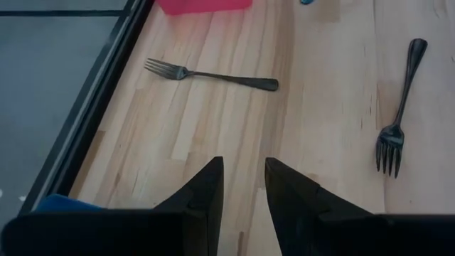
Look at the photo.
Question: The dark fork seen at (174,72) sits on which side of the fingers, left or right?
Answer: left

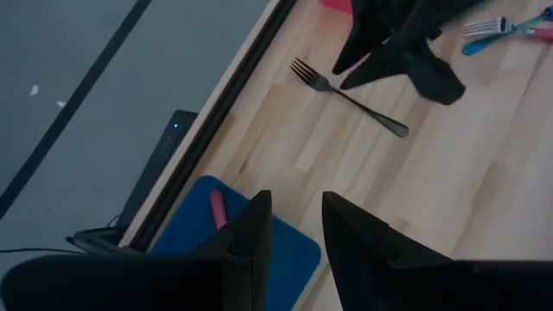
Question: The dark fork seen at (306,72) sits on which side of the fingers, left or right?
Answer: right

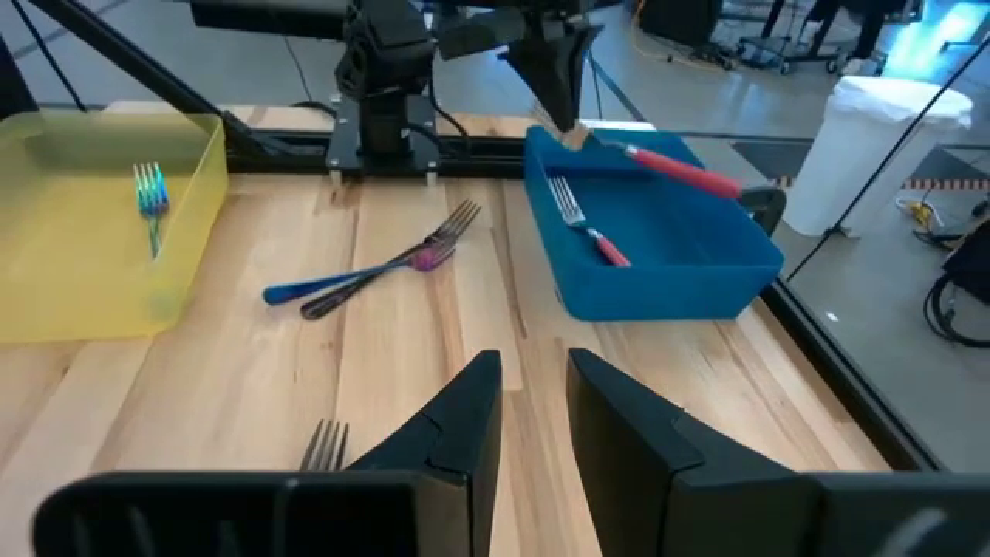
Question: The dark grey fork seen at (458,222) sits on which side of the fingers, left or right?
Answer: left

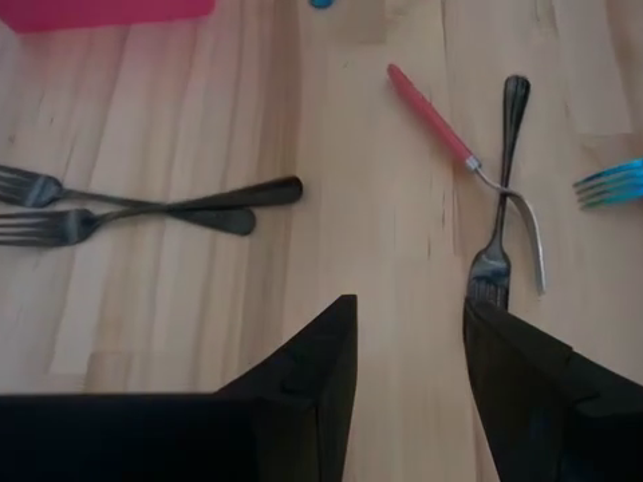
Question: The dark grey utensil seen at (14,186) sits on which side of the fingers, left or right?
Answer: left

